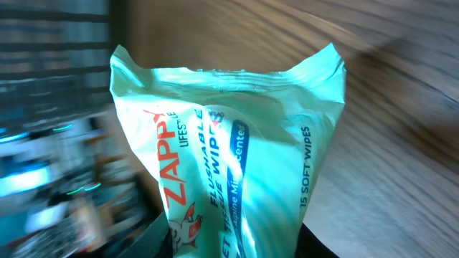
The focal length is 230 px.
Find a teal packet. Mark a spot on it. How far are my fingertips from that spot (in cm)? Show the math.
Where the fingertips would meet: pixel (226, 213), depth ≈ 9.5 cm
Teal packet: pixel (228, 130), depth ≈ 6.3 cm
Ahead = object depth - fingertip depth = 6.3 - 9.5 = -3.2 cm
Right of the fingertips ≈ 0.0 cm
Down from the fingertips ≈ -3.4 cm
Distance = √(ahead² + right² + down²) = √((-3.2)² + 0.0² + (-3.4)²) = 4.7 cm
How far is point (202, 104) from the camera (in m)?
0.070
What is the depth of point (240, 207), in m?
0.062
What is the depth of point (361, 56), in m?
0.124
